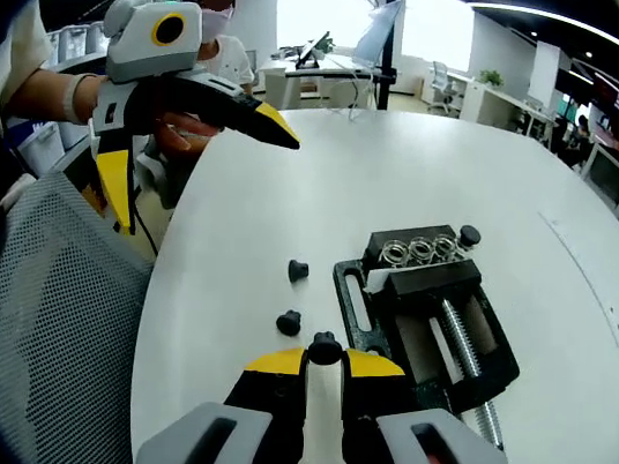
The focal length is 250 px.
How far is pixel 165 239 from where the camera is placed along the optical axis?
0.244m

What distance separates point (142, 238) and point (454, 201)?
1584 mm

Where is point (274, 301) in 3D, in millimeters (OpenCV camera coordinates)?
(-29, 57, 194)

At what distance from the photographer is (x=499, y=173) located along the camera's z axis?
0.362 m

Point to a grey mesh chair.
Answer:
(43, 321)

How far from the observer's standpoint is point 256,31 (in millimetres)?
2927

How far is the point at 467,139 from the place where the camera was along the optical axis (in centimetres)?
48.1

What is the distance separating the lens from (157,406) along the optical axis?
121 millimetres

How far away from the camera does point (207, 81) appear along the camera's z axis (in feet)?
0.550

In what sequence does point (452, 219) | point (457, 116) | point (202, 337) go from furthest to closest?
point (457, 116)
point (452, 219)
point (202, 337)

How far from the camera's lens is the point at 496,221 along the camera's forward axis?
26.4cm

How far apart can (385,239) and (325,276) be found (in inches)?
2.45

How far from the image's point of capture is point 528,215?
275 mm

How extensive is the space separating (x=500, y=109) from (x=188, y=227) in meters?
4.088

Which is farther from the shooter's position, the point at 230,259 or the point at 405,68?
the point at 405,68

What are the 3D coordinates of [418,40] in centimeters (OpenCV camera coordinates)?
(185.4, -334.3, 297.2)

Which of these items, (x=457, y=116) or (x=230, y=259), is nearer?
(x=230, y=259)

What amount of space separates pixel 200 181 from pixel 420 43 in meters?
4.678
